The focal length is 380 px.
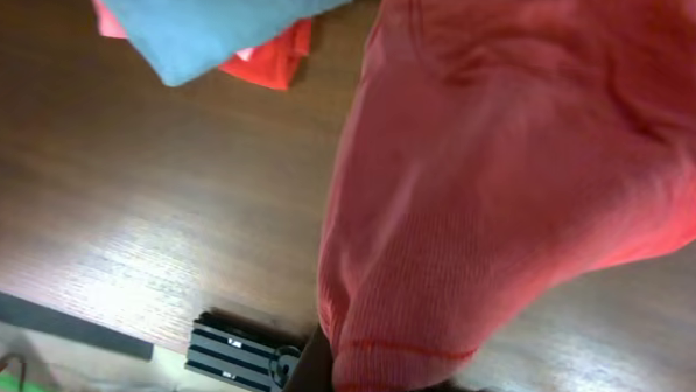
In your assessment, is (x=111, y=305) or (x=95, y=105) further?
(x=111, y=305)

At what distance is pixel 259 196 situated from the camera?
0.39 m

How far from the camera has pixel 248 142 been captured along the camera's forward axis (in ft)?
1.25

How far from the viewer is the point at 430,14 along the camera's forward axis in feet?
0.74

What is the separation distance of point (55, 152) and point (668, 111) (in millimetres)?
540

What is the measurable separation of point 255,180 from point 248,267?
9.4 cm

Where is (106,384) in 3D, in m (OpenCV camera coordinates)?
(-0.850, 0.663, 1.316)

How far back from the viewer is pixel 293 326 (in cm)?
40.6

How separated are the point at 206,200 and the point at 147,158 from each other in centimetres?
7.7

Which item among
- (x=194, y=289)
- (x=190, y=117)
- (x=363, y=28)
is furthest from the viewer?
(x=194, y=289)

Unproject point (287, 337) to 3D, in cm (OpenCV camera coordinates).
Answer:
(-6.6, 15.4, 41.0)

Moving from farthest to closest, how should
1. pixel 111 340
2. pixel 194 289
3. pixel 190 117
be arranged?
pixel 111 340 → pixel 194 289 → pixel 190 117

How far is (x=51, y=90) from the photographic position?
39.9 centimetres

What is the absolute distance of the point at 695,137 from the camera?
213 millimetres

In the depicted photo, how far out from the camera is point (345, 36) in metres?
0.35

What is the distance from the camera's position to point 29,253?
0.44 m

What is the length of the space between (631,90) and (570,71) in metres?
0.04

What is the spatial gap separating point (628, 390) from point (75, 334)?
1594 mm

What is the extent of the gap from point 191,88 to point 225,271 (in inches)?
7.56

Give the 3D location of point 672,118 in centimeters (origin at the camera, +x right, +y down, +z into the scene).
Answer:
(18.4, -4.4, 21.2)

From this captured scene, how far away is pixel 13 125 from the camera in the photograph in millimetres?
412

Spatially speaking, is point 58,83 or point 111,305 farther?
point 111,305
